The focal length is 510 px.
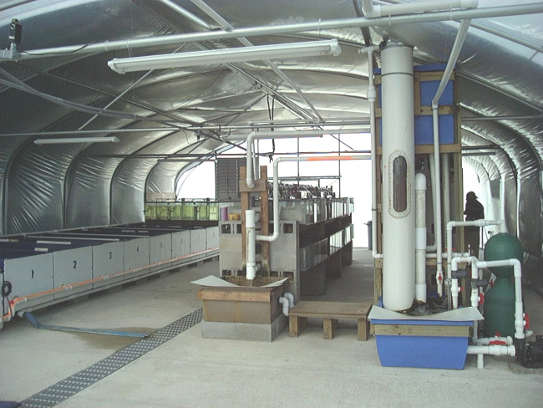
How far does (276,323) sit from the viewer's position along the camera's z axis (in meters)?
6.43

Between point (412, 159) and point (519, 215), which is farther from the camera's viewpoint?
point (519, 215)

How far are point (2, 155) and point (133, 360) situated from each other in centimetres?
728

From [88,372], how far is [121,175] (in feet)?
37.0

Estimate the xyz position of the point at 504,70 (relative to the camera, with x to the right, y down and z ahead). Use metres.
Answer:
(2.70, -1.54, 5.95)

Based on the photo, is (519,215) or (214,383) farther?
(519,215)

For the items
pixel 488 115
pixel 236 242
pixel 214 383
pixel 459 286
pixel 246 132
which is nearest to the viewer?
pixel 214 383

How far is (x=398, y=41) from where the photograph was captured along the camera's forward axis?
18.9 feet

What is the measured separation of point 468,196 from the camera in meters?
10.2

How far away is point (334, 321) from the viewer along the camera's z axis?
253 inches

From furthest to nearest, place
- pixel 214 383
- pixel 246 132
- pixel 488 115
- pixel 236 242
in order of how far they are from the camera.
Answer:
pixel 246 132, pixel 488 115, pixel 236 242, pixel 214 383

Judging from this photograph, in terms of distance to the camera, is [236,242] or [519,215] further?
[519,215]

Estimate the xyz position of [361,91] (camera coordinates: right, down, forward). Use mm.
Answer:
(1884, -2358, 10773)

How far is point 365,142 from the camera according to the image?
17562 millimetres

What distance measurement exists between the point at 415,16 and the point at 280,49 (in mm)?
1190

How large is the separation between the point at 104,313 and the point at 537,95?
673 centimetres

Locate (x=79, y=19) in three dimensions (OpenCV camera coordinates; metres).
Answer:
(-2.40, -2.30, 6.42)

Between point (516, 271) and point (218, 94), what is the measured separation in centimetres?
752

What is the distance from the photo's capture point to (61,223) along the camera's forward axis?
1308 centimetres

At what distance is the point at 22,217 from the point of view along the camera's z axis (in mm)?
11711

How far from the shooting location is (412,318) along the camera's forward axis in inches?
206

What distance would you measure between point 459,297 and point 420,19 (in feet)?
11.0

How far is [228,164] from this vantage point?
1636cm
